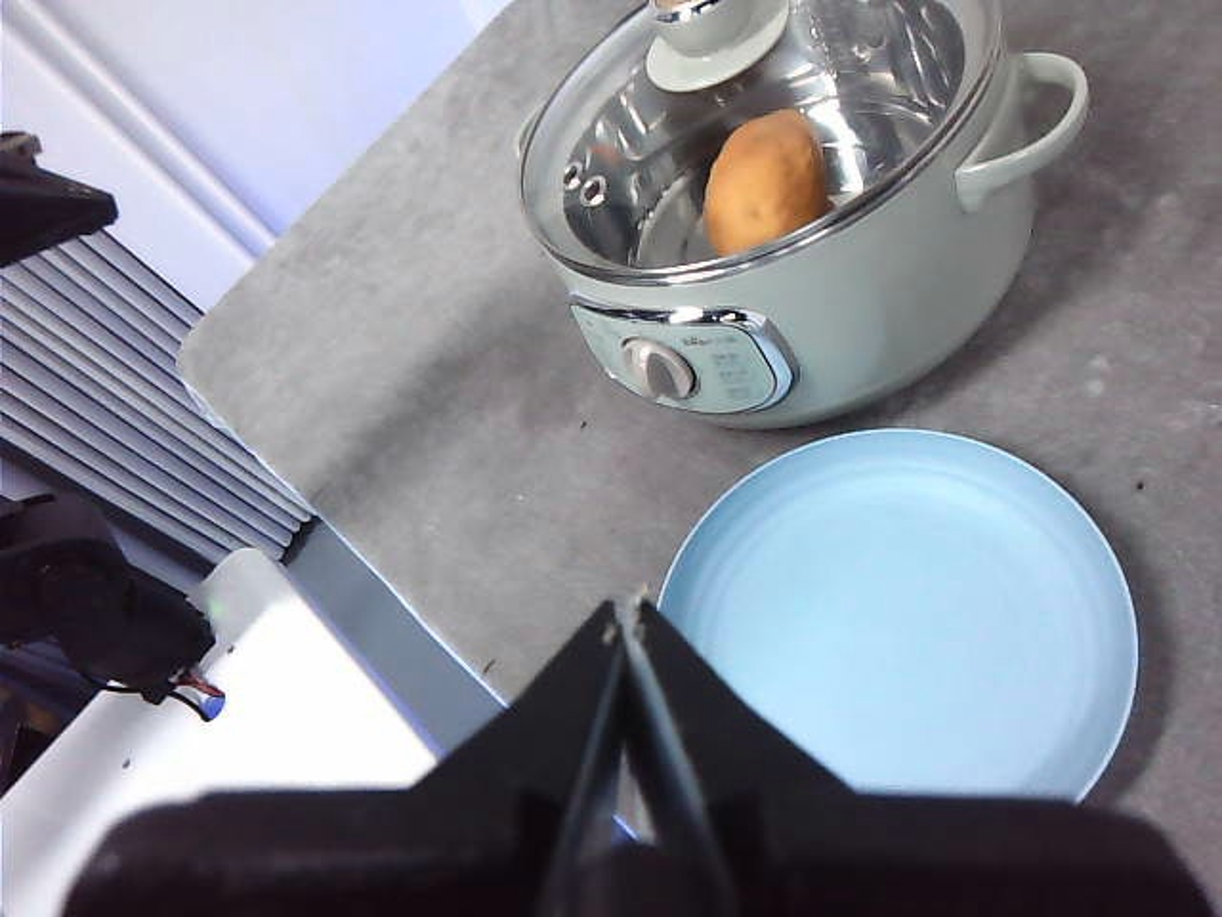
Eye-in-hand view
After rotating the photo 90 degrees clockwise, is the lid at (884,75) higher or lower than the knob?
lower
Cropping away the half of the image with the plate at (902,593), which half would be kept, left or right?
left
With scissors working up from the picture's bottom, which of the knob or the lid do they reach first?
the knob
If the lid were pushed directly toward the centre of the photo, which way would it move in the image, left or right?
left
